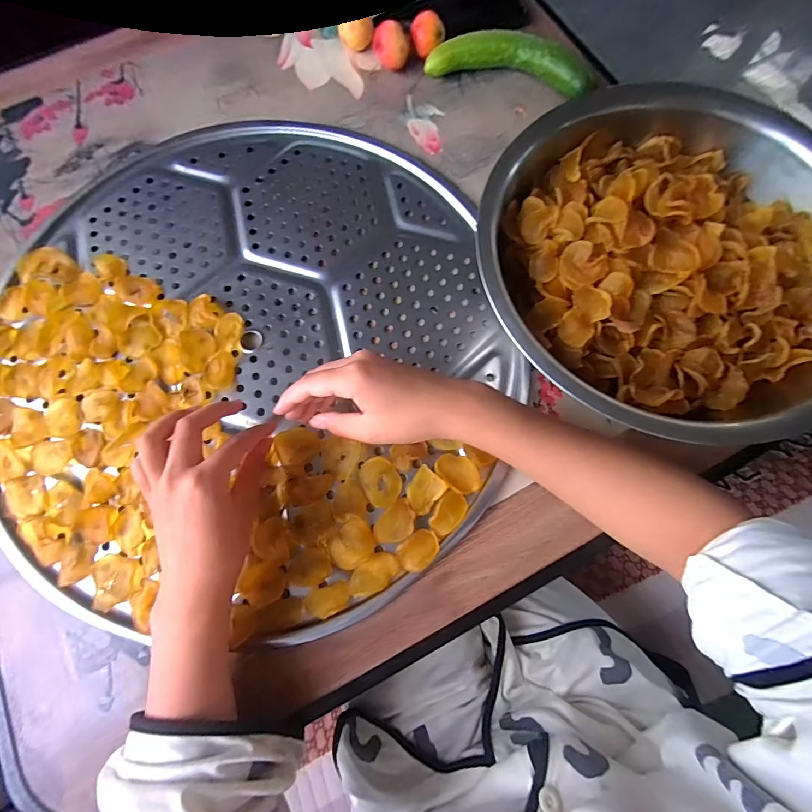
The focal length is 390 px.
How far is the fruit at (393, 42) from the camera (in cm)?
45.1
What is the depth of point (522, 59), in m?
0.429
